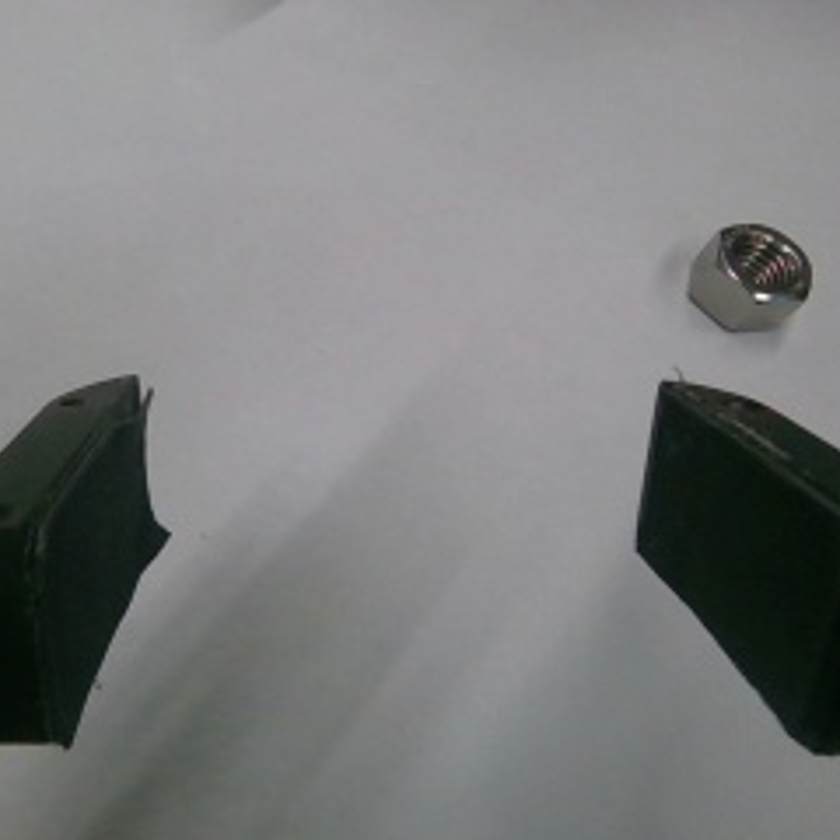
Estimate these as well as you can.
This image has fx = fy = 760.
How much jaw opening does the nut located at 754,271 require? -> Approximately 2.2 cm
